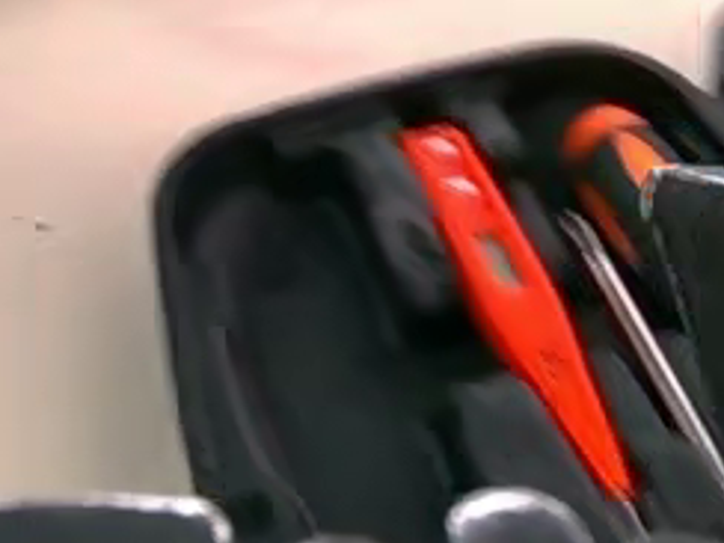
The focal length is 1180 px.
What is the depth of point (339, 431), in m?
0.254
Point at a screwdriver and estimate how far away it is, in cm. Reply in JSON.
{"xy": [517, 310], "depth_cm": 25.5}
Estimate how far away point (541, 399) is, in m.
0.242
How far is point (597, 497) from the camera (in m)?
0.222
